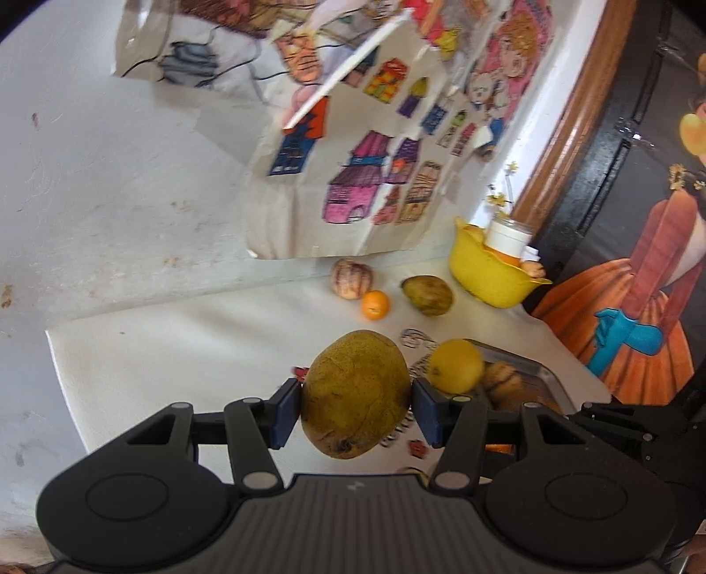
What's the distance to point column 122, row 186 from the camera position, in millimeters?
167 millimeters

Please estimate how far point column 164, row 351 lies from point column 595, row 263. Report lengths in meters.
0.968 meters

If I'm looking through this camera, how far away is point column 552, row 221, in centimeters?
77.2 centimeters

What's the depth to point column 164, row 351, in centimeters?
21.0 centimeters

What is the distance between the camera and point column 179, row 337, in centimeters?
22.7 centimeters

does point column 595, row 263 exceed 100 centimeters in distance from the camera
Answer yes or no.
no

